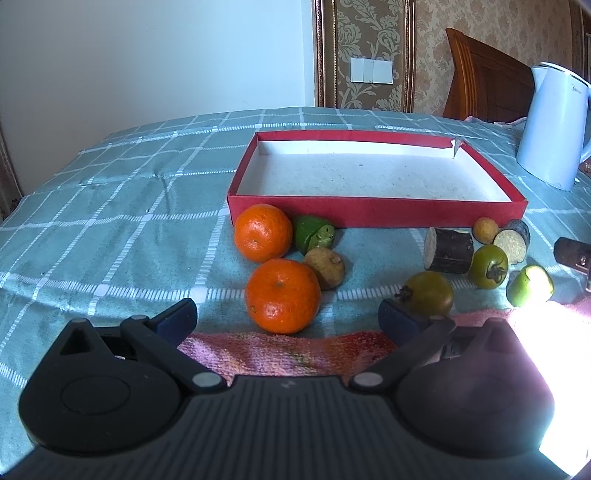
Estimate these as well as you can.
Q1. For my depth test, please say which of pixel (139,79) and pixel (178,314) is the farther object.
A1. pixel (139,79)

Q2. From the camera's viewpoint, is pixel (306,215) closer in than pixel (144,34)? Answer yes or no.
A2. yes

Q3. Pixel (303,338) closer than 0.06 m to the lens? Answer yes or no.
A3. no

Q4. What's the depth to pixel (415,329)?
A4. about 0.094 m

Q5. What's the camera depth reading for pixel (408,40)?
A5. about 0.756 m

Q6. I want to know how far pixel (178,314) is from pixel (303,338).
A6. about 0.069 m

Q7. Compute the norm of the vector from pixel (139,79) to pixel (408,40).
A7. about 0.961 m

